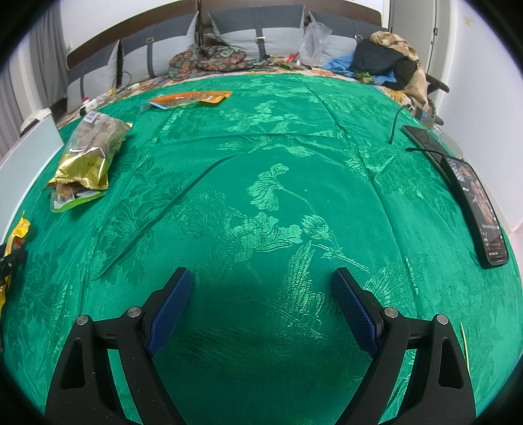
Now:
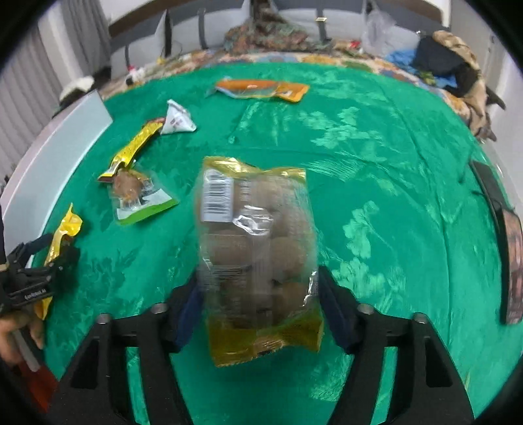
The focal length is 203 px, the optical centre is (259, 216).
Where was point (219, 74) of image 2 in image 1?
[156, 94]
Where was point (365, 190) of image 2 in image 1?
[272, 157]
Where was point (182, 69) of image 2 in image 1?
[129, 96]
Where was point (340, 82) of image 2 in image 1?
[264, 85]
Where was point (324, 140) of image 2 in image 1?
[237, 127]
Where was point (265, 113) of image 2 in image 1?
[188, 116]
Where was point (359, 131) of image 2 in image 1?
[273, 116]
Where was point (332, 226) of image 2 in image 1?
[236, 188]
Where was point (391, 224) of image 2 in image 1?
[303, 179]
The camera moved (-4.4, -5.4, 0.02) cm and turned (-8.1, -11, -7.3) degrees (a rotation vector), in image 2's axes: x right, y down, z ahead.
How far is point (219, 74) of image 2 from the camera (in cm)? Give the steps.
Match in image 1: (156, 94)
Lens distortion: too large to triangulate
Depth by eye ≈ 37.6 cm
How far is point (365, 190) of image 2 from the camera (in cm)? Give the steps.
Match in image 1: (272, 157)
Lens distortion: too large to triangulate
Depth by eye ≈ 17.3 cm
